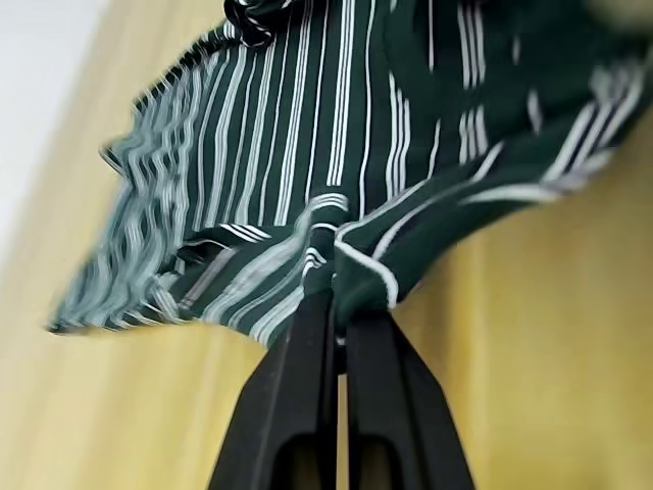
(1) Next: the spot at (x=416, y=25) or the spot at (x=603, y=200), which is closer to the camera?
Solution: the spot at (x=603, y=200)
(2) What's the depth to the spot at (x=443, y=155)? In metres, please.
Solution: Looks like 0.127 m.
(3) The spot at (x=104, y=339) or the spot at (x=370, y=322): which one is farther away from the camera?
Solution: Farther: the spot at (x=104, y=339)
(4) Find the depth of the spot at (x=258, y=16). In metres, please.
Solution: About 0.250 m from the camera.
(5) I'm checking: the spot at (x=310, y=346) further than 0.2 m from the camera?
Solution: No
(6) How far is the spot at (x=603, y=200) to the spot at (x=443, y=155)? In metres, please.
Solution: Best guess: 0.057 m.
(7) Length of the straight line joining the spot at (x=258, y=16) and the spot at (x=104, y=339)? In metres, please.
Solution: It's about 0.290 m.
